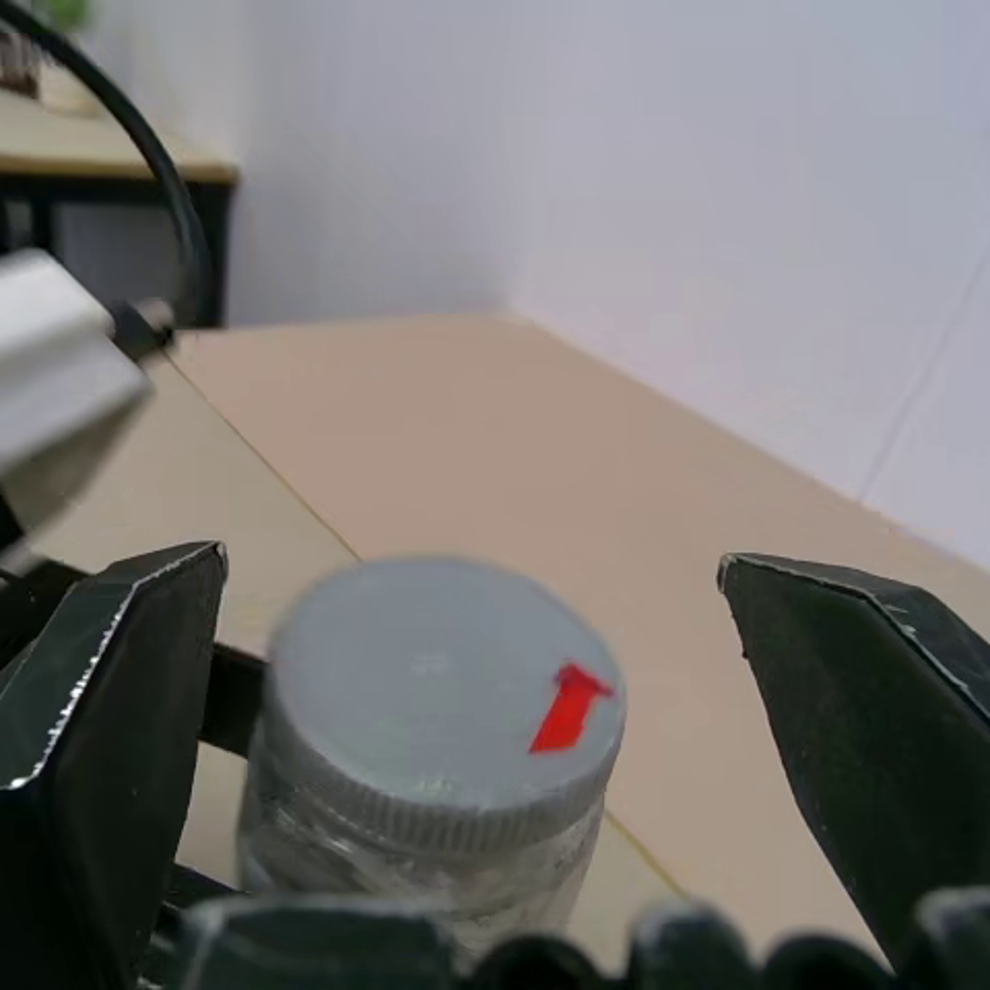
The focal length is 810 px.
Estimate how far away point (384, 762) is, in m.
0.097
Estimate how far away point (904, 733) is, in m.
0.069
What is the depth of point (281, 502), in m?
0.481
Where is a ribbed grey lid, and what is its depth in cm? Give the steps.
Pixel: (438, 704)
Endpoints: (270, 679), (621, 732)
Span in pixels = sqrt((621 - 270)^2 + (732 - 679)^2) = 355 px
Physical span ≈ 4.7 cm
Distance = focal length * physical span / span in pixels = 810 * 4.7 / 355 = 10.7 cm
